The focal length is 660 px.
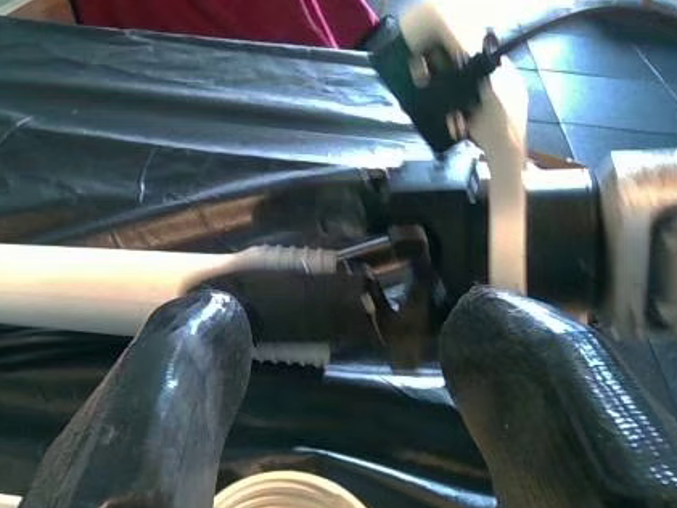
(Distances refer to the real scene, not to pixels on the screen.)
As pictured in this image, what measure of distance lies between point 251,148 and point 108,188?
104 millimetres

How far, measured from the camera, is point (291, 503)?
0.659 feet

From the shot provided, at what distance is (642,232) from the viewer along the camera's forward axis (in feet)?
0.61

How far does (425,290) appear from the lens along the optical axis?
20.0 cm

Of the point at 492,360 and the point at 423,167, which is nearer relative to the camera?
the point at 492,360

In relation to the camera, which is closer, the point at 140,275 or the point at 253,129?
the point at 140,275

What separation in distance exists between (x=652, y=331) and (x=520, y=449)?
139 mm

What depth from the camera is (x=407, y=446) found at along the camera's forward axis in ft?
0.76

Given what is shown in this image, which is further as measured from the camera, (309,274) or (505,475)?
(309,274)

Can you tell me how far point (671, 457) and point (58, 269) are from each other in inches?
8.72

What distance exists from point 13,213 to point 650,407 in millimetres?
360

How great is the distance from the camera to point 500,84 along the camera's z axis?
187 millimetres

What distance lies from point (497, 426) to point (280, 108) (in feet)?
1.44

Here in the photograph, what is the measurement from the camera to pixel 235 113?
1.603ft

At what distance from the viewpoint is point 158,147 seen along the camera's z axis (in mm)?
434

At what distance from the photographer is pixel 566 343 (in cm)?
7.5

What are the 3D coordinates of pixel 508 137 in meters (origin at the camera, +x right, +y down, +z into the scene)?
(0.049, -0.033, 0.189)

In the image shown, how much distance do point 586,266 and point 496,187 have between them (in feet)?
0.12

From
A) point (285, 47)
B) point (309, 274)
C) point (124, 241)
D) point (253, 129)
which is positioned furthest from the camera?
point (285, 47)

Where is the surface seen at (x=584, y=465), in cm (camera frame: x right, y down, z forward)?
(2.4, 2.1, 6.4)

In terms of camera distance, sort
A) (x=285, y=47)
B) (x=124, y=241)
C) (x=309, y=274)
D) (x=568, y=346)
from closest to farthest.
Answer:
(x=568, y=346) → (x=309, y=274) → (x=124, y=241) → (x=285, y=47)

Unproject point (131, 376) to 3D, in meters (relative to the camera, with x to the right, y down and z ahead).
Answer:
(-0.023, 0.014, 0.071)

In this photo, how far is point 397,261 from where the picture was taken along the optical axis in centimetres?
19.6
